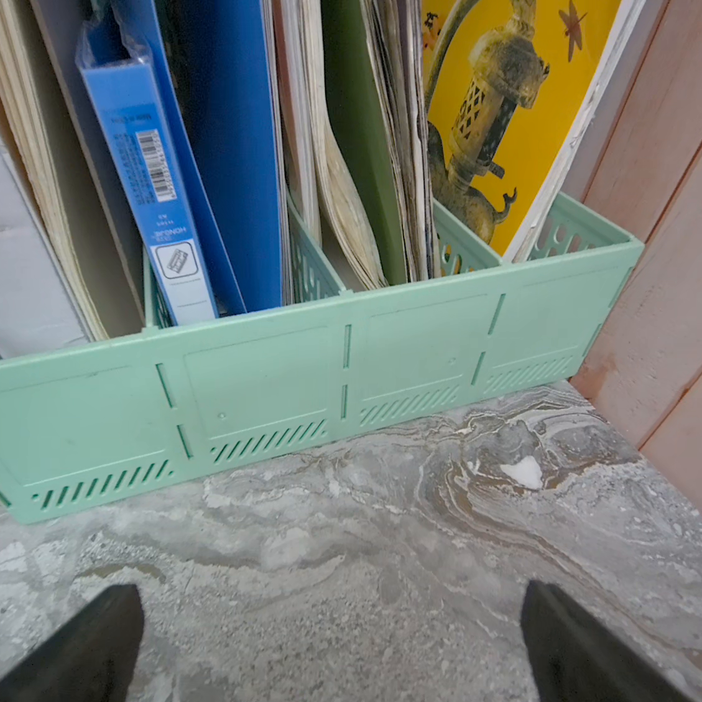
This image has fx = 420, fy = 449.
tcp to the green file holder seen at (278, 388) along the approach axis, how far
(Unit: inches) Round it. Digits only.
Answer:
4
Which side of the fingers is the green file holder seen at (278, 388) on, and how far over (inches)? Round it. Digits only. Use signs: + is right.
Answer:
-1
